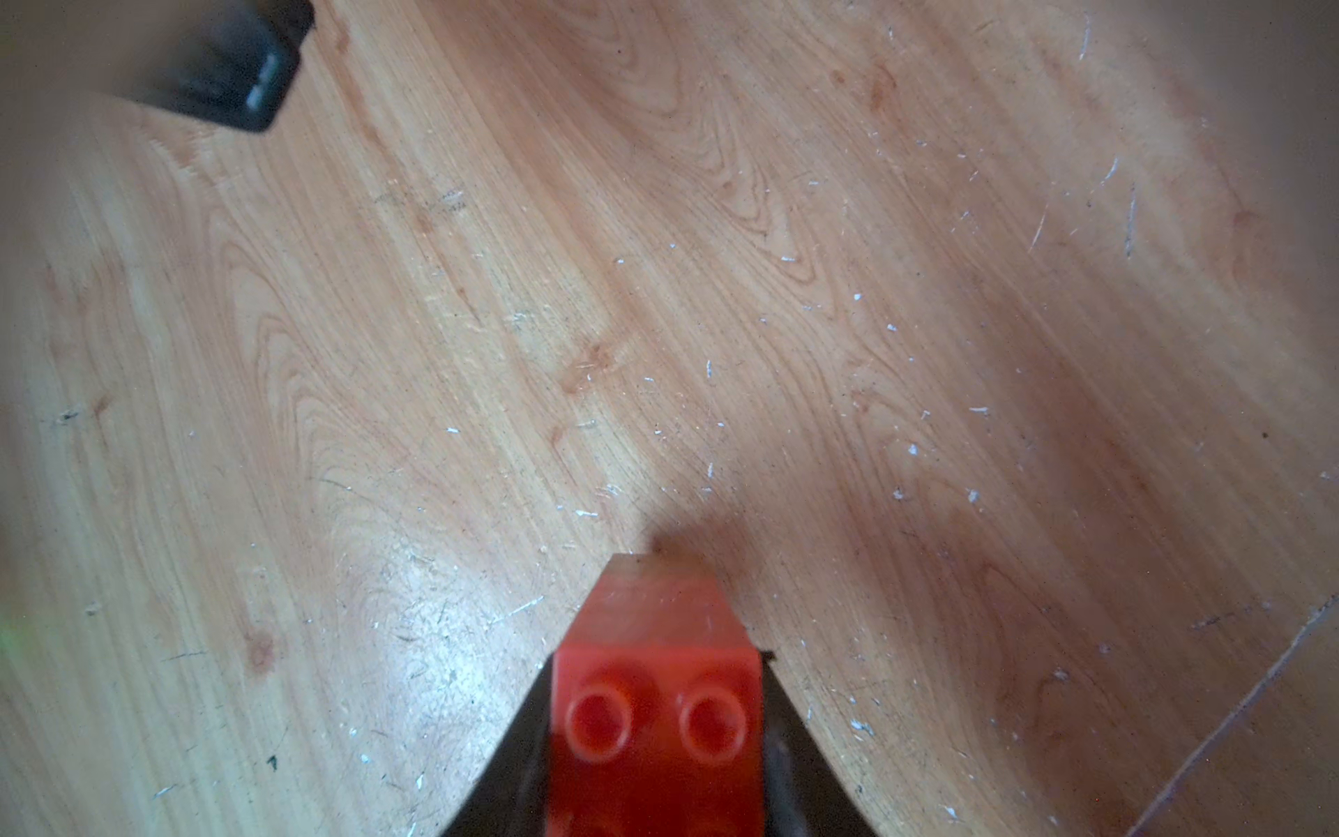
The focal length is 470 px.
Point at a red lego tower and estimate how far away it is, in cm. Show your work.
Location: (657, 660)
Edge pixels: (551, 695), (761, 695)
Size in the image = 761 - 551 = 210 px
Real size ≈ 3.2 cm
Depth = focal length * real size / size in the image = 470 * 3.2 / 210 = 7.2 cm
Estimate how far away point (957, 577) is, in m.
0.180
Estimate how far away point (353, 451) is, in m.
0.203
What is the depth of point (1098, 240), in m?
0.201
